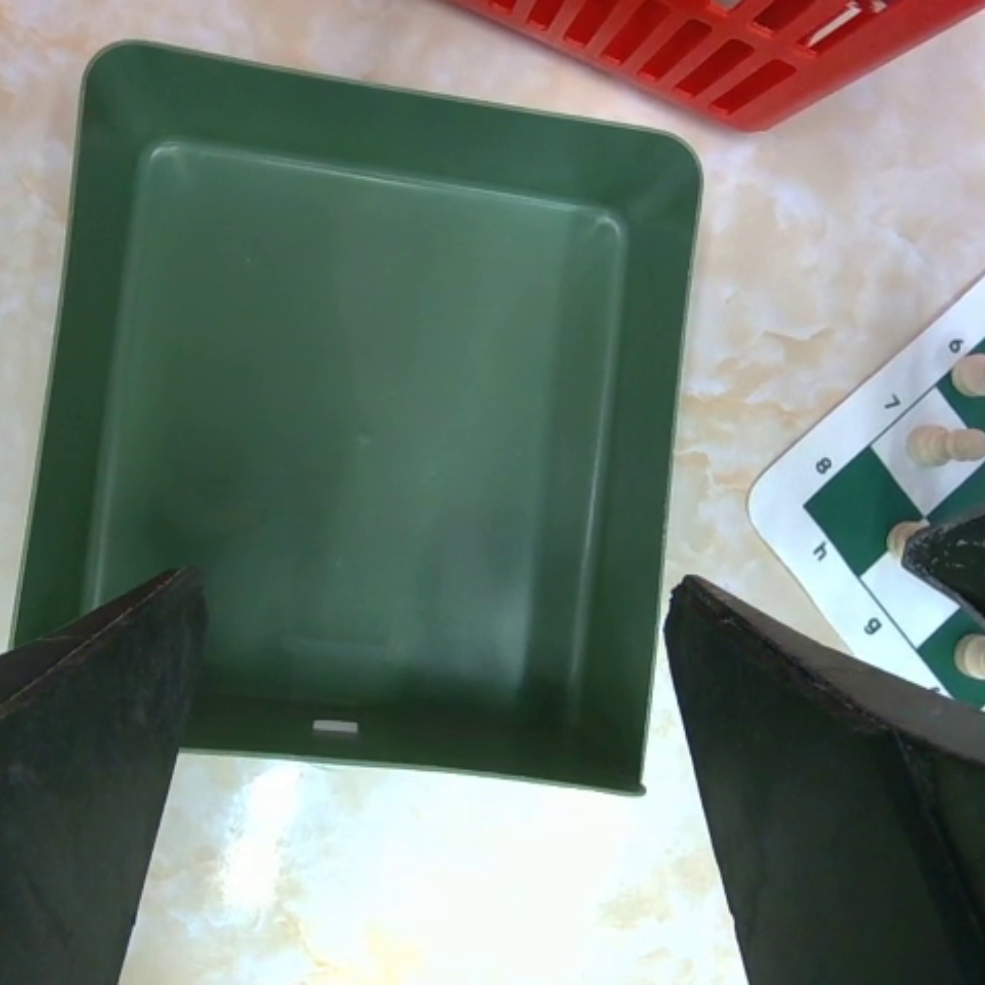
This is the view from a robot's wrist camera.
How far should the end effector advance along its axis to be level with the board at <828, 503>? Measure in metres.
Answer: around 0.115 m
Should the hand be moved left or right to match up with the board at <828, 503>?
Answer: right
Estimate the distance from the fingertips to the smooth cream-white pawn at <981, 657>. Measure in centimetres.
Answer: around 27.0 cm
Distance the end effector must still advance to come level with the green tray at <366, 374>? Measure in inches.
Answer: around 5.4 in
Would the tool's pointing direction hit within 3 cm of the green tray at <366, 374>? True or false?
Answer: false
